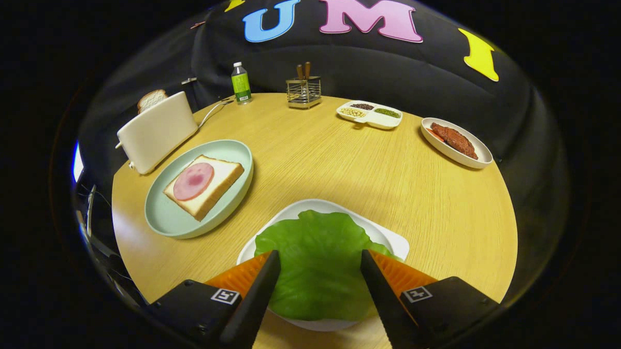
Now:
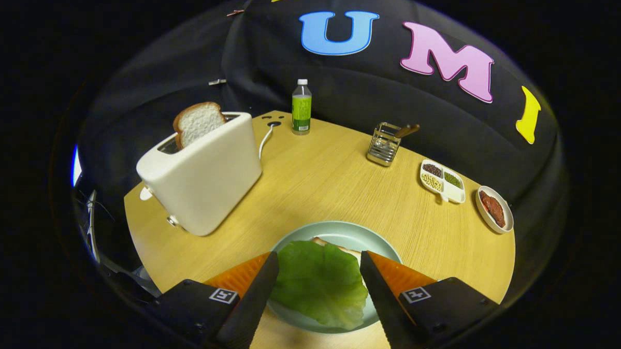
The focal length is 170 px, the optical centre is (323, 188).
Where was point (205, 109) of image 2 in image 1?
[155, 94]
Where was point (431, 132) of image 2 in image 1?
[366, 80]
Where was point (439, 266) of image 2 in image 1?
[332, 183]
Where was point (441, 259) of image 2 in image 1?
[339, 177]
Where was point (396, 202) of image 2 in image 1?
[297, 131]
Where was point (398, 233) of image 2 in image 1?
[283, 151]
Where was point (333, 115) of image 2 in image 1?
[277, 87]
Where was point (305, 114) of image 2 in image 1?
[242, 87]
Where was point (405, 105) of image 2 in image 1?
[334, 61]
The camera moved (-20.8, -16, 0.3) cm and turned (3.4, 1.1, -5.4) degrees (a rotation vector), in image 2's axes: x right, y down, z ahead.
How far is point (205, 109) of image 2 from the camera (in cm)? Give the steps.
Same point in image 1: (155, 94)
Lens distortion: too large to triangulate
Depth by eye ≈ 18.9 cm
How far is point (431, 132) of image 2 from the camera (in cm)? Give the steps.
Same point in image 1: (366, 80)
Lens distortion: too large to triangulate
Depth by eye ≈ 49.1 cm
